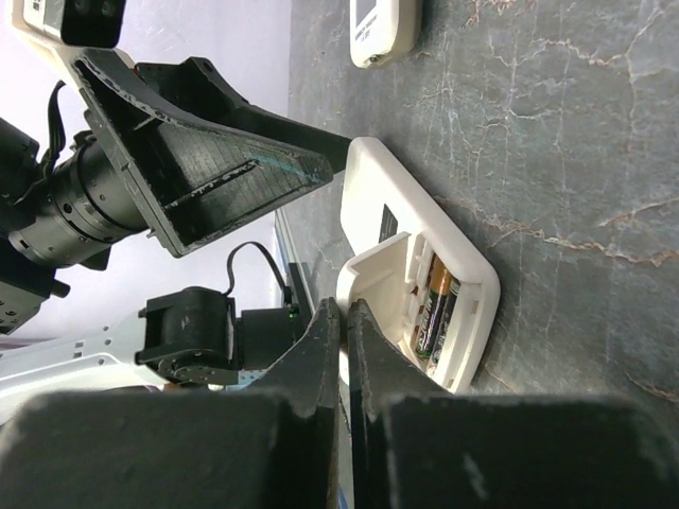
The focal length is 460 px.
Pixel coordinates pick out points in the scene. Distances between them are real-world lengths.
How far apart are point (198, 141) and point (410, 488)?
0.209m

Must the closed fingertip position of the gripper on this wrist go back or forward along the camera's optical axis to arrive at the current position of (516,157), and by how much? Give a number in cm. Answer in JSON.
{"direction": "back", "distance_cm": 1.9}

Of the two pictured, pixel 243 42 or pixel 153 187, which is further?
pixel 243 42

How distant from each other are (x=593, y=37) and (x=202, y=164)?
169 millimetres

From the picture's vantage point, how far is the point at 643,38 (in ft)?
0.292

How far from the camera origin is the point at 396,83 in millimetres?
220

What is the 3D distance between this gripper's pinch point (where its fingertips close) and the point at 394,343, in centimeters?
3.5

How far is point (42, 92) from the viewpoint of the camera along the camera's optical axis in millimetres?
591

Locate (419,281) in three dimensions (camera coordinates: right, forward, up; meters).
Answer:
(0.028, 0.161, -0.010)

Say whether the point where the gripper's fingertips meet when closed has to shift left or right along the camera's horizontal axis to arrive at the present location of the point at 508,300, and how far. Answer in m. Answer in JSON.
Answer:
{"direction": "right", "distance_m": 0.049}

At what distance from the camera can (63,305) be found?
2.428 feet

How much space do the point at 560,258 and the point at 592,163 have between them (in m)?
0.024

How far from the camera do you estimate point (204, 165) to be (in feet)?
0.717

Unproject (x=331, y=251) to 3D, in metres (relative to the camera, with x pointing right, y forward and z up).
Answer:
(-0.006, 0.366, 0.002)

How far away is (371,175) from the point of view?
209 mm

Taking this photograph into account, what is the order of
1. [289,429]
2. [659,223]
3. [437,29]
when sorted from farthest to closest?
[437,29] > [659,223] > [289,429]

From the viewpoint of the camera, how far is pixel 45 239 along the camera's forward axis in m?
0.275

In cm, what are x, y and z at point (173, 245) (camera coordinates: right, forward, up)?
(-8.1, 22.5, 0.4)

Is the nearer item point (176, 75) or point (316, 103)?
point (176, 75)

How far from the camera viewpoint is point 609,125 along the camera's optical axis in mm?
98

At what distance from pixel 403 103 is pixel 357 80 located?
0.084 meters

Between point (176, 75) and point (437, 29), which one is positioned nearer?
point (437, 29)

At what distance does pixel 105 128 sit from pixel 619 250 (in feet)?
0.712

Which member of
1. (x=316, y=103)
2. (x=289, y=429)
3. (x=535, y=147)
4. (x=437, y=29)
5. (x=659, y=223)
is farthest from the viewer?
(x=316, y=103)

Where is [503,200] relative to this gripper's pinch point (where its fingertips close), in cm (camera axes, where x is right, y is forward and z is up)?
(4.7, -1.2, 3.3)

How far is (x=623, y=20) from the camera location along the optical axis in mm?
93

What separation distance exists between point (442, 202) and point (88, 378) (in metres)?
0.394
